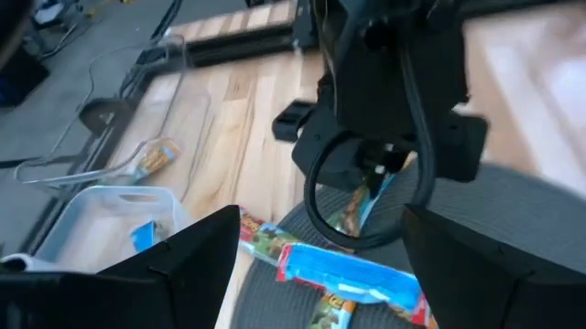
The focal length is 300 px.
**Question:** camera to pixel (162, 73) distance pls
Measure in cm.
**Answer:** Approx. 58.8 centimeters.

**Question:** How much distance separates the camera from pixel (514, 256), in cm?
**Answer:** Approx. 6.6 centimeters.

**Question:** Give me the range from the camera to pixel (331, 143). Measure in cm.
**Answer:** Approx. 20.7 centimeters.

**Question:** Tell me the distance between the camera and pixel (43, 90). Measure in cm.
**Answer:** Approx. 253.5 centimeters.

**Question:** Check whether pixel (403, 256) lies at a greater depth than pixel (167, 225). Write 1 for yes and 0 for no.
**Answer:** 0

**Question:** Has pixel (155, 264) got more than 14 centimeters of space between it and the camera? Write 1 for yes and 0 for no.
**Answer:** 0

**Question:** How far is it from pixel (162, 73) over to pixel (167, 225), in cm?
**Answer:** Approx. 35.6 centimeters.

